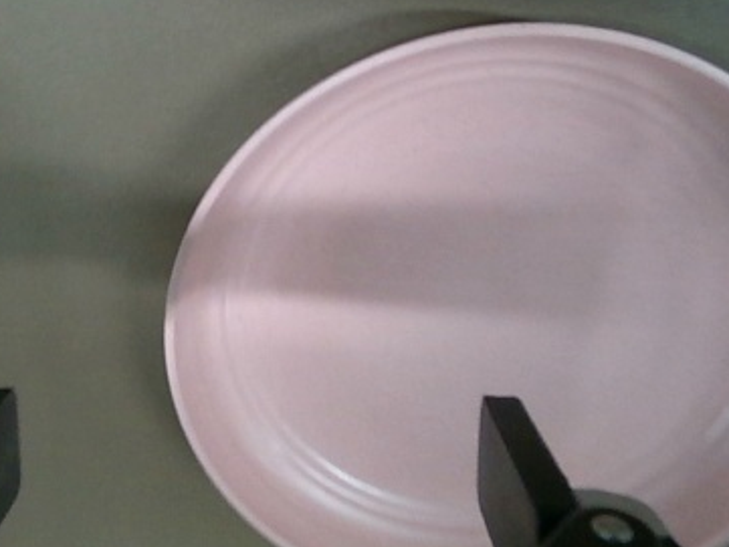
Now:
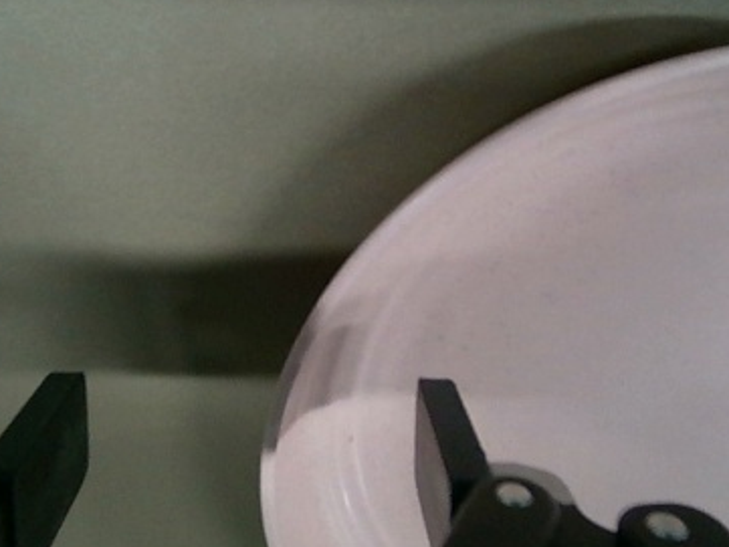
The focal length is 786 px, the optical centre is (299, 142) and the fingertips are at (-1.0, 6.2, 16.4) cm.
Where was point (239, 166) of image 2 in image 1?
[161, 105]
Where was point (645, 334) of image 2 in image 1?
[453, 246]
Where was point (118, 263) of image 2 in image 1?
[66, 176]
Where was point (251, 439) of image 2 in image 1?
[159, 314]
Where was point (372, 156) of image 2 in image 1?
[257, 102]
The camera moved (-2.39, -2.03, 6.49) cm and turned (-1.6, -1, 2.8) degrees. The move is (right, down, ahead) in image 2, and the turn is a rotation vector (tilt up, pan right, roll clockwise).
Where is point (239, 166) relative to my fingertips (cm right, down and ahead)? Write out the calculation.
Same point in image 1: (161, 105)
Lens distortion: small
With the camera's turn undone = (161, 105) rotated by (1.6, 1, -2.8) degrees = (173, 90)
Parallax in y = 90 - 166 = -76 px
Pixels from centre = 90 - 142 = -52 px
Depth = (focal length × move down - pixels from centre × move ahead) / parallax = (786 × (-2.03) - (-52) × 6.49) / (-76) = (-1595.58 - (-337.48)) / (-76) = -1258.1 / (-76) = 16.6 cm
Right of the camera = (x - centre x) × depth / focal length = (239 - 299) × 16.6 / 786 = -1.3 cm
Down from the camera = (y - centre y) × depth / focal length = (166 - 142) × 16.6 / 786 = 0.5 cm
Offset = (right, down, depth) - fingertips = (-1.3, 0.5, 16.6) - (-1.0, 6.2, 16.4) = (-0.3, -5.7, 0.2) cm
Is that point where the fingertips would close? no
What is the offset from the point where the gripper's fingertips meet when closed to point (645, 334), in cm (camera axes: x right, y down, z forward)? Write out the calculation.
Same point in image 1: (453, 246)
Lens distortion: small
With the camera's turn undone = (453, 246) rotated by (1.6, 1, -2.8) degrees = (471, 216)
Parallax in x = 471 - 645 = -174 px
Pixels from centre = 471 - 299 = 172 px
Depth = (focal length × move right - pixels from centre × move ahead) / parallax = (786 × (-2.39) - 172 × 6.49) / (-174) = (-1878.54 - 1116.28) / (-174) = -2994.82 / (-174) = 17.2 cm
Right of the camera = (x - centre x) × depth / focal length = (645 - 299) × 17.2 / 786 = 7.6 cm
Down from the camera = (y - centre y) × depth / focal length = (334 - 142) × 17.2 / 786 = 4.2 cm
Offset = (right, down, depth) - fingertips = (7.6, 4.2, 17.2) - (-1.0, 6.2, 16.4) = (8.6, -2.0, 0.8) cm
Is that point where the fingertips would close? no
